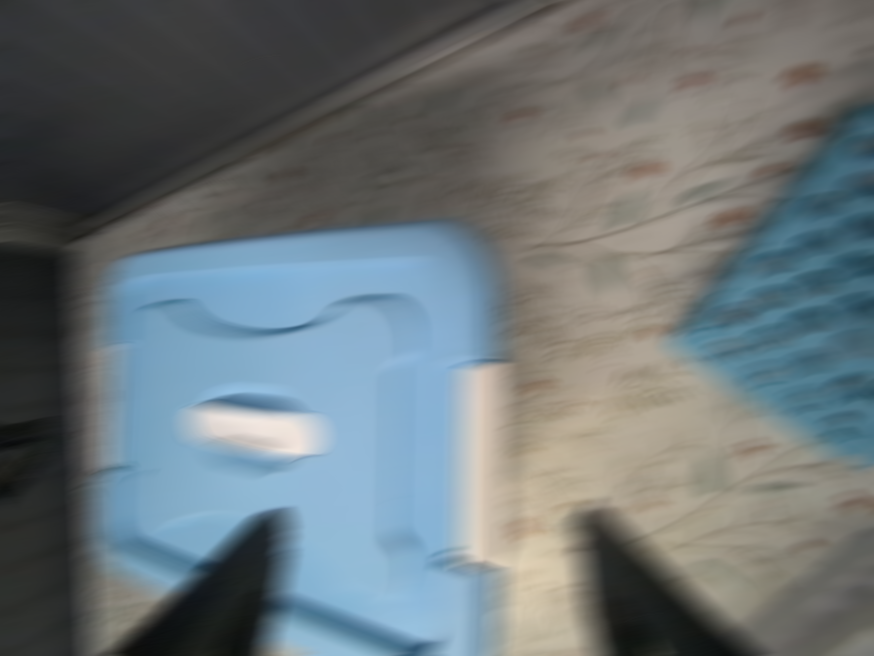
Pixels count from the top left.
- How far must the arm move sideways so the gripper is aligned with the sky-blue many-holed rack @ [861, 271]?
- 26.5 centimetres to the right
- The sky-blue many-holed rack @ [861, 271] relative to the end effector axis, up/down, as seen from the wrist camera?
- 1.1 centimetres up
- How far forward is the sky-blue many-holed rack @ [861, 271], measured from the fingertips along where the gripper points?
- 14.8 centimetres
